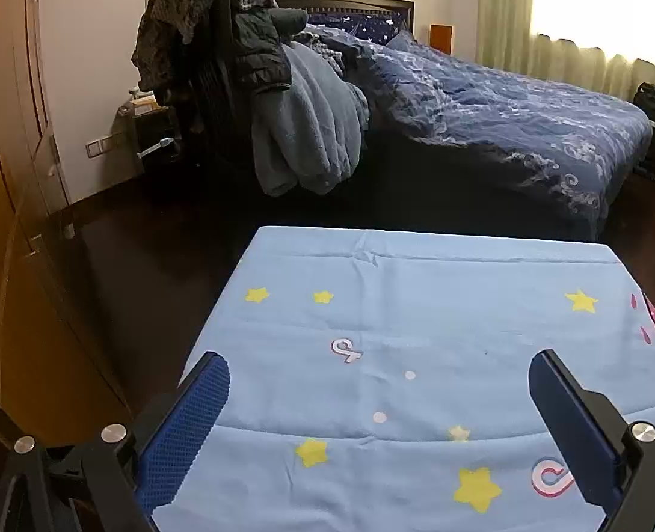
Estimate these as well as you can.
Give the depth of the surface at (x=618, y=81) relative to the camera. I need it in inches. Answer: 79.4 inches from the camera.
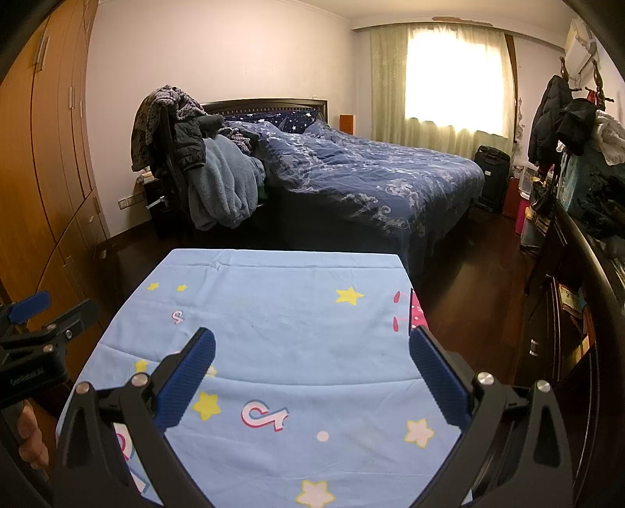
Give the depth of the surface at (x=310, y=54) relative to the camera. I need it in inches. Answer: 87.4 inches from the camera.
